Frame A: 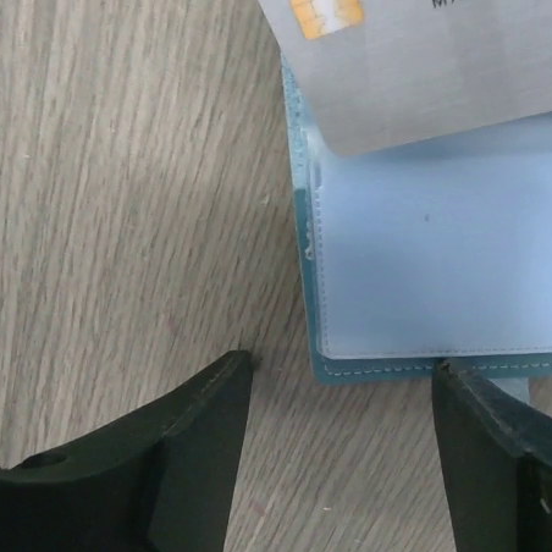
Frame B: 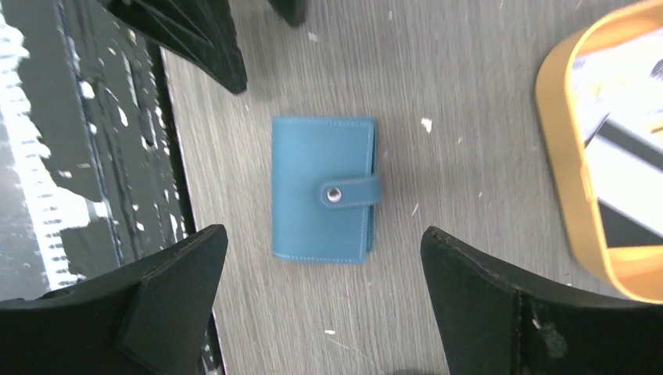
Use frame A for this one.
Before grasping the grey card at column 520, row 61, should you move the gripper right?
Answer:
Yes.
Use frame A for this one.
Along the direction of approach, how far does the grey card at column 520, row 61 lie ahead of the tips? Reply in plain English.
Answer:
For the fingertips to be even with the grey card at column 520, row 61, the arm must advance 0.8 in.
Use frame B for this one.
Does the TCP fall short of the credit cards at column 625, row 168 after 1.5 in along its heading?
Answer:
Yes.
